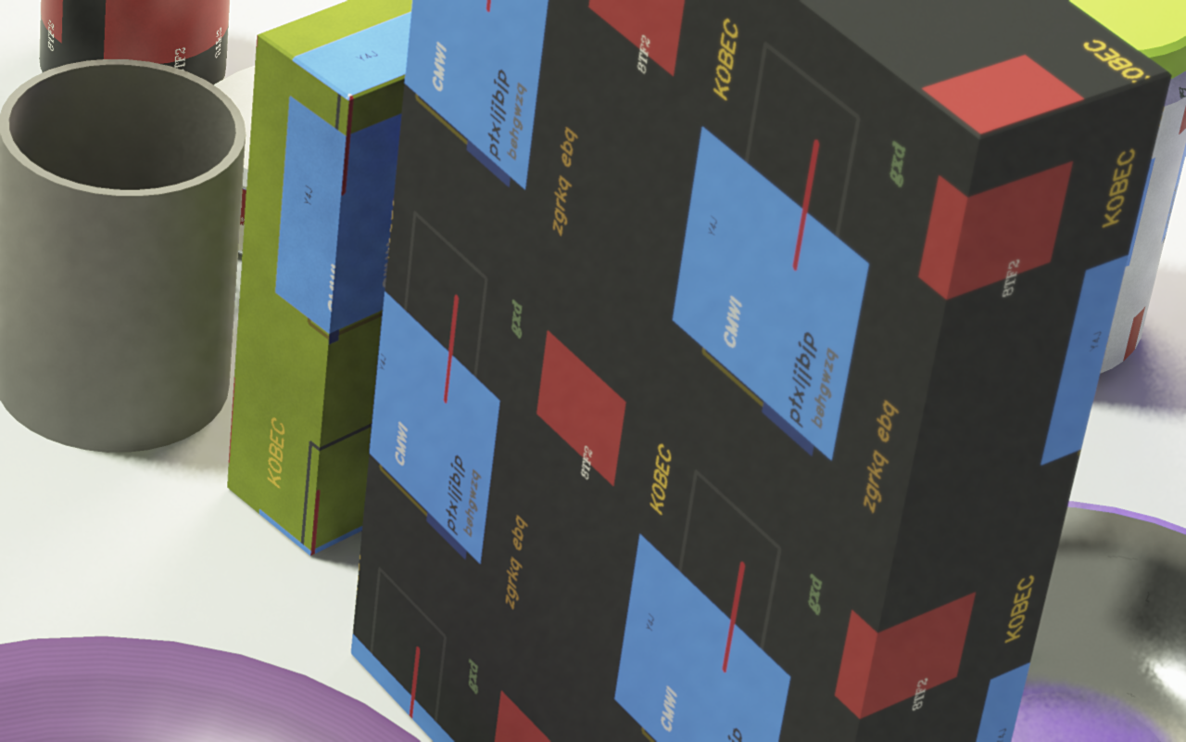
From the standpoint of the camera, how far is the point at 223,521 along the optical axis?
1142 millimetres

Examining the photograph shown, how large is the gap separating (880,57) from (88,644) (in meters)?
0.355

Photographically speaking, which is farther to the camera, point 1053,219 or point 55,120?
point 55,120

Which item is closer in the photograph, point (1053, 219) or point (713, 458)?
point (1053, 219)

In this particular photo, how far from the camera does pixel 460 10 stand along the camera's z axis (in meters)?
0.947

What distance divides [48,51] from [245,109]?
0.089 metres

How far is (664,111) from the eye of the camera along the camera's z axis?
88.6cm

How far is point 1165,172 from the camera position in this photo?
3.948ft

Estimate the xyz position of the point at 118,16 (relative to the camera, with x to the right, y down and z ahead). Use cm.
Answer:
(-16.3, -12.2, 128.0)

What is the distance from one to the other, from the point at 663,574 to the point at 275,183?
200 millimetres

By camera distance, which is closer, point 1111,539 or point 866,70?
point 866,70

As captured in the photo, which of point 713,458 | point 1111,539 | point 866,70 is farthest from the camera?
point 1111,539

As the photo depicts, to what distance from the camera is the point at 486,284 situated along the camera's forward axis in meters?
0.975

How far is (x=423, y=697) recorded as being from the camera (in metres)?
1.070

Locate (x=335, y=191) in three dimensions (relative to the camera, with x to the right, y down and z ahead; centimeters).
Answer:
(-7.3, -5.1, 105.4)

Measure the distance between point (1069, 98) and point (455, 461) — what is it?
264mm

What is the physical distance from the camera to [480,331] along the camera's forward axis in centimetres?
98.5

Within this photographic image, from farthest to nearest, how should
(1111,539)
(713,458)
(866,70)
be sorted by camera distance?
(1111,539)
(713,458)
(866,70)

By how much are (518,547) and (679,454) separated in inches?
3.63

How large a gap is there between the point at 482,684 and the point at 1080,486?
255mm

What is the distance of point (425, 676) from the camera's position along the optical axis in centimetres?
106.5

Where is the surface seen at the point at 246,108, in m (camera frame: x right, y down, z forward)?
(-0.118, -0.089, 1.262)

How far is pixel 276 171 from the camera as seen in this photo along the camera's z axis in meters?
1.073
